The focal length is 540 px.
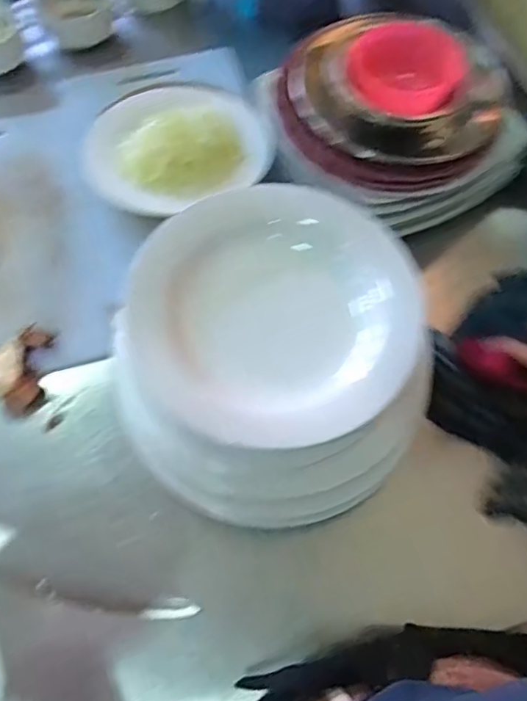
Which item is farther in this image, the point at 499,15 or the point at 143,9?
the point at 143,9

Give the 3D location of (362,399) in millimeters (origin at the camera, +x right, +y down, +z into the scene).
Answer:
(73, 36, 400)

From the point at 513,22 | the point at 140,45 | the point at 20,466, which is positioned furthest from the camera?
the point at 140,45

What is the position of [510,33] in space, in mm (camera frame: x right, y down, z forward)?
(265, -341, 578)

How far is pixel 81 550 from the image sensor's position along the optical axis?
0.489 metres

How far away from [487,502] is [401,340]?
7.71 inches

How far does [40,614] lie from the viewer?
46.5 cm

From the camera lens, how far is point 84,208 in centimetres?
60.4

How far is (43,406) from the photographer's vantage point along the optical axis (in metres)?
0.526

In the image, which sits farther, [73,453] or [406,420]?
[73,453]

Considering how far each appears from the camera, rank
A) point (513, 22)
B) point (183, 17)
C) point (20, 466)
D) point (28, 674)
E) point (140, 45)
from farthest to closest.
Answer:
point (183, 17), point (140, 45), point (513, 22), point (20, 466), point (28, 674)

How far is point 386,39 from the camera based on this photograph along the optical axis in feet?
1.645

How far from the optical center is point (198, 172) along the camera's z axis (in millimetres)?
576

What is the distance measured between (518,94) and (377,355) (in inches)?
14.12

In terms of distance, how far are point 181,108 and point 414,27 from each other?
0.251m

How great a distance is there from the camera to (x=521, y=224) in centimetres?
59.6

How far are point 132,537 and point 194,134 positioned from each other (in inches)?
16.21

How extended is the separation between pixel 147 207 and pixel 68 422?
0.766 feet

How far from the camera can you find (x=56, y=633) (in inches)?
18.12

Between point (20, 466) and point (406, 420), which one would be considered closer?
point (406, 420)

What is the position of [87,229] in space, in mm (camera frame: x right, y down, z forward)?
(-192, -132, 596)

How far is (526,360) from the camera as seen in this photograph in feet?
1.518

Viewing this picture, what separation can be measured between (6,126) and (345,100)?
0.425 meters
